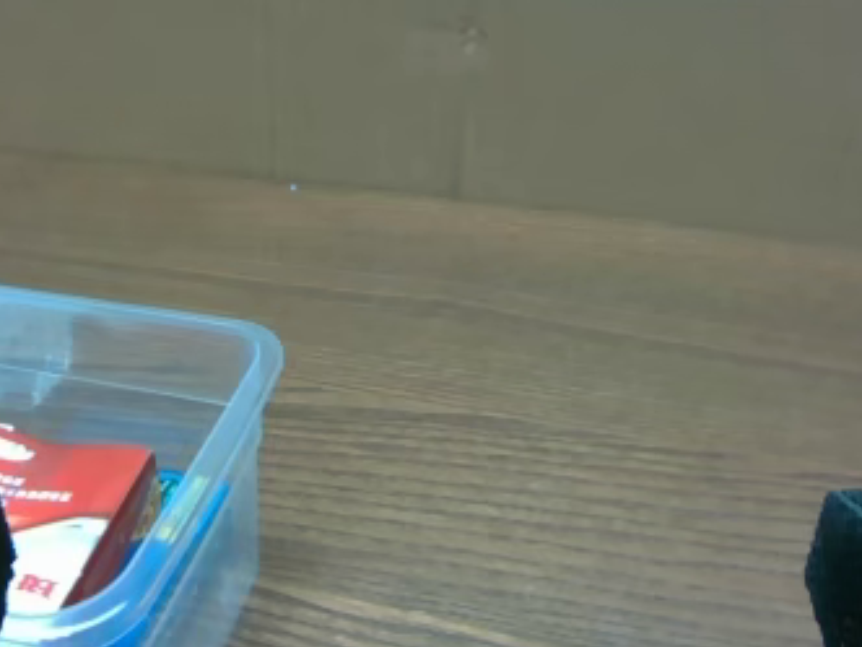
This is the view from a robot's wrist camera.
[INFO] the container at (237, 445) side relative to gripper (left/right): left
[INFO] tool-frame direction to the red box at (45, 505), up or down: down
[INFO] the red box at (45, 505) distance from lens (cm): 26.2
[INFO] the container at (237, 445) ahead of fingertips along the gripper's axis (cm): 12.1
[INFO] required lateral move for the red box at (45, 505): left
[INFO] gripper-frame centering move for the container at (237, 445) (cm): left: 4.6, then down: 8.6
